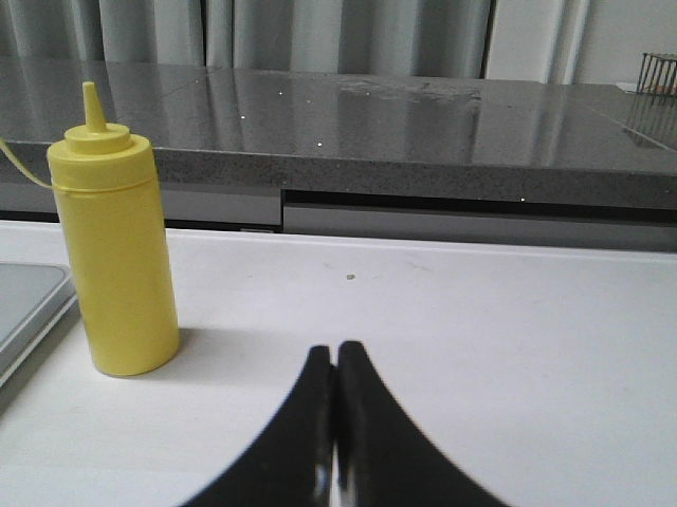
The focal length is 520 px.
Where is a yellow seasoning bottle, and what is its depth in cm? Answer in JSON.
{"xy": [102, 168], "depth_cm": 30.6}
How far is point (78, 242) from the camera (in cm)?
32.5
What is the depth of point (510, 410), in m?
0.36
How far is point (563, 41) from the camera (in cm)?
105.1
